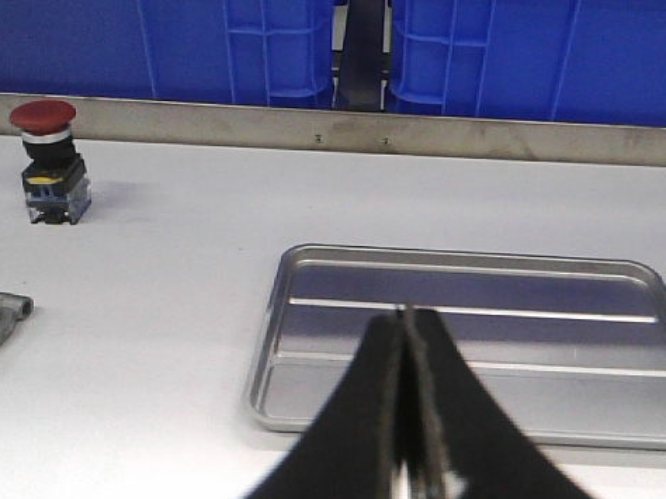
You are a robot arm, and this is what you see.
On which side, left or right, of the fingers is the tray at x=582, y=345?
Right

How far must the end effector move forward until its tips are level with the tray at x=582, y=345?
232 millimeters

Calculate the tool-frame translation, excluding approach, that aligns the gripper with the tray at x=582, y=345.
101 millimeters right / 153 millimeters down

